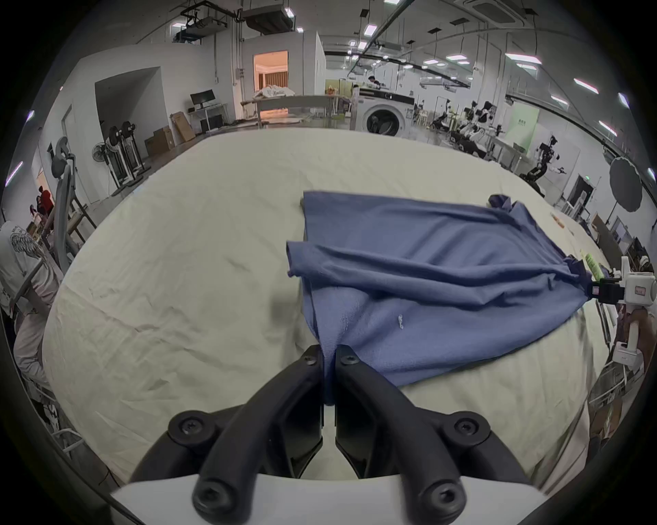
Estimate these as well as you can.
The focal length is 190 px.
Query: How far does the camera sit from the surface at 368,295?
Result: About 19.0 centimeters
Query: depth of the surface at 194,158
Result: About 50.9 centimeters
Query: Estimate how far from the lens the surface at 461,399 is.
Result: About 13.2 centimeters
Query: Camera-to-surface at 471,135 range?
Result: About 323.4 centimeters
